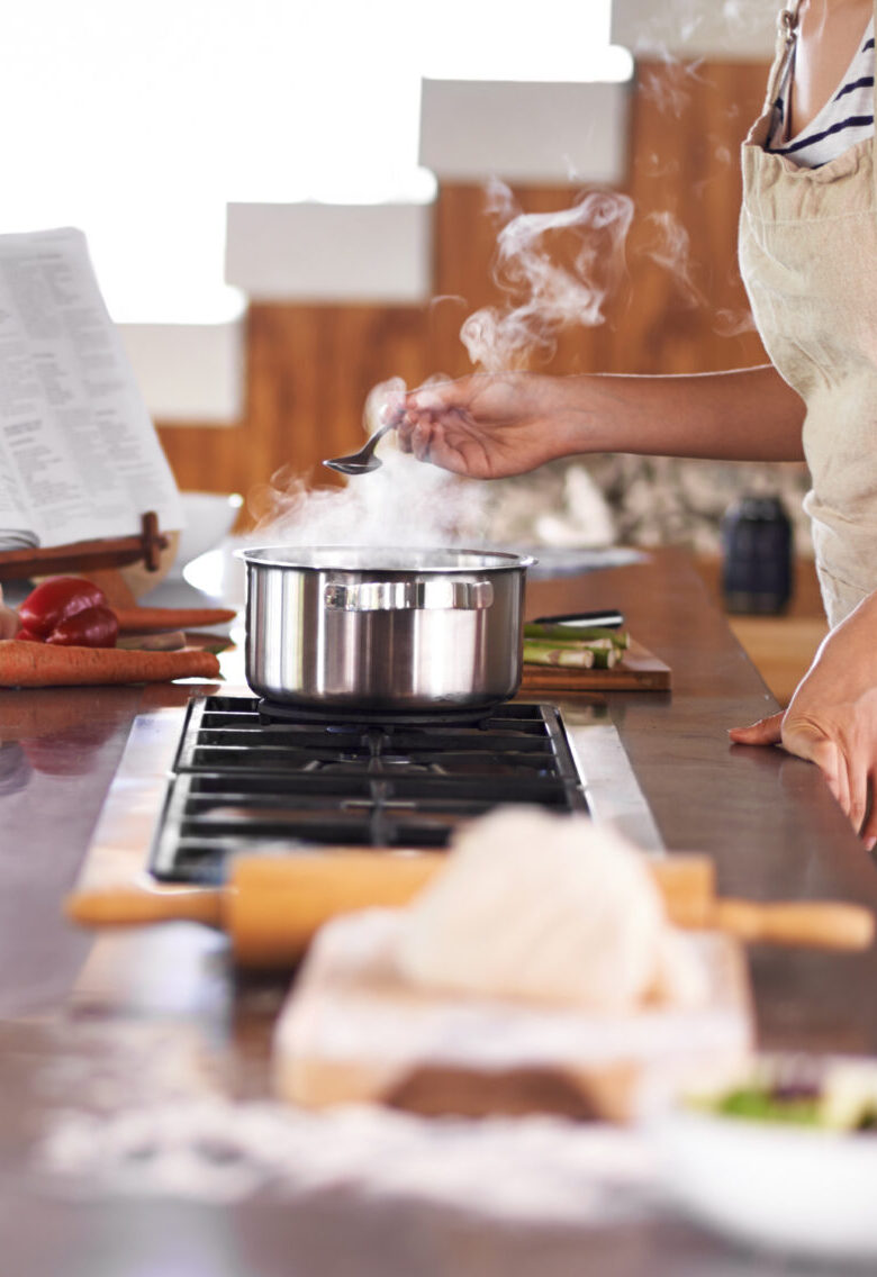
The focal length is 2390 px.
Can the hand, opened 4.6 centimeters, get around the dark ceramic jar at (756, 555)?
Nope.
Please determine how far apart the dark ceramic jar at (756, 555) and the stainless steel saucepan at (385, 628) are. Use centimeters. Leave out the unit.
180
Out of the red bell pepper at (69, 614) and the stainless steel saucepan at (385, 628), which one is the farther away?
red bell pepper
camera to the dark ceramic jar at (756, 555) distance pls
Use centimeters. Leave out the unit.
329
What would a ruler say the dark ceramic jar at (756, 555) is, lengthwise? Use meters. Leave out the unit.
0.16
